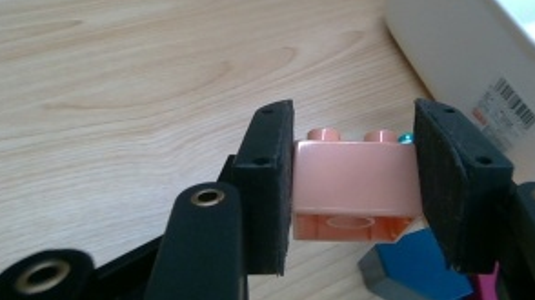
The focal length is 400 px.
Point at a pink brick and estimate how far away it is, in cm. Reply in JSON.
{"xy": [352, 184], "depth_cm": 9.8}
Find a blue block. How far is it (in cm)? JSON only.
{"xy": [412, 275], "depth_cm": 15.4}
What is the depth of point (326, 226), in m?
0.104
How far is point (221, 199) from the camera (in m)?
0.070
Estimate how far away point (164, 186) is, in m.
0.191
